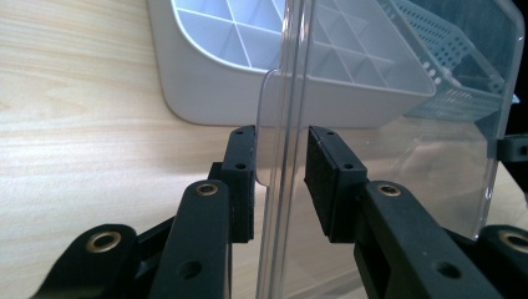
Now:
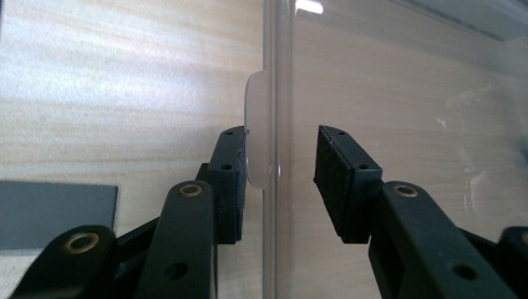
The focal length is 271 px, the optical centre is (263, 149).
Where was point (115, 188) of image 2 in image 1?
out of view
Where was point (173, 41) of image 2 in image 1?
out of view
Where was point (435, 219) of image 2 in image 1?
on the gripper
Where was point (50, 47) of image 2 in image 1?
out of view
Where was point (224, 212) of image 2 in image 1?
on the gripper
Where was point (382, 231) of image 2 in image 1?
on the gripper
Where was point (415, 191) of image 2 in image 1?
on the gripper
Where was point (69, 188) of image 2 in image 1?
out of view
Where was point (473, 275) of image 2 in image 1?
on the gripper
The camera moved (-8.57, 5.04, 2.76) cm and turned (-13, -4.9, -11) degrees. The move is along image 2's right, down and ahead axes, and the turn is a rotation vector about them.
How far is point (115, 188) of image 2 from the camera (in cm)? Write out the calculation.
In image 1: out of view, so can't triangulate
Depth ≈ 10.3 cm
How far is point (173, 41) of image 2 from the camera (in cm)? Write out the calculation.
In image 1: out of view, so can't triangulate
Depth ≈ 12.4 cm
